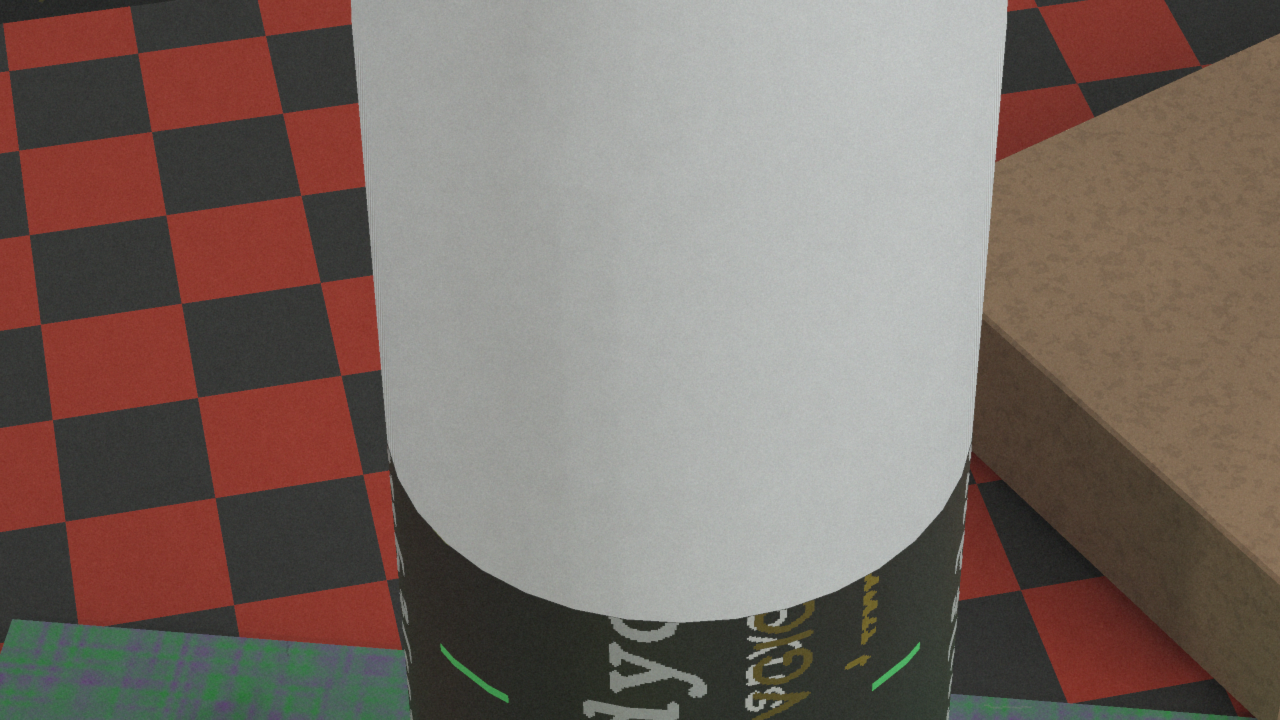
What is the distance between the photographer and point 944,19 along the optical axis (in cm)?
41.7

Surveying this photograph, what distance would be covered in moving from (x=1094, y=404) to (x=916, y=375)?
21.8 cm

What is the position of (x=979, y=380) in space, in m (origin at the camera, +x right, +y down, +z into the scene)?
(0.072, 0.004, 0.688)

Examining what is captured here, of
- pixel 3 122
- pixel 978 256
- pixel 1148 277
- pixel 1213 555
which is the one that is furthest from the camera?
pixel 3 122

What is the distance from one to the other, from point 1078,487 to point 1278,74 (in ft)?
0.405

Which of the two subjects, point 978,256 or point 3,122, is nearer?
point 978,256

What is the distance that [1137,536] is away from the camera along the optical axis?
0.658 m

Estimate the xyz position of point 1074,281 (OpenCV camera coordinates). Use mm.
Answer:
(91, -16, 684)

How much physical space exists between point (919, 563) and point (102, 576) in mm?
259

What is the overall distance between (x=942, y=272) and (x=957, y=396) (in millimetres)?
30

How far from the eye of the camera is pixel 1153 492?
2.120ft

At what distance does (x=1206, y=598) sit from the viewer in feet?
2.116

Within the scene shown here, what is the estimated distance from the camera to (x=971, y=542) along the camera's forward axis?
0.688 meters

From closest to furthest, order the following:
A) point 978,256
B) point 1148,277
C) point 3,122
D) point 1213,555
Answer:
point 978,256 < point 1213,555 < point 1148,277 < point 3,122

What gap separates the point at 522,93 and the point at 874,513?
0.288ft

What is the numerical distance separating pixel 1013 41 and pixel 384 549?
0.748 feet

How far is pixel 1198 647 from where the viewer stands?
65.5 cm

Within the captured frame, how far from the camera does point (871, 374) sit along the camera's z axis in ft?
1.433

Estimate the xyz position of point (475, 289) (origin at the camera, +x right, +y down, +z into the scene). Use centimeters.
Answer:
(-2.2, -0.9, 42.8)

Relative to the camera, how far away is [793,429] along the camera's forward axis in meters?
0.436

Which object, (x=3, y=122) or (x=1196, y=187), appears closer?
(x=1196, y=187)

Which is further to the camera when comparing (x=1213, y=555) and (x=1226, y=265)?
(x=1226, y=265)

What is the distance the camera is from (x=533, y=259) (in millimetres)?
418
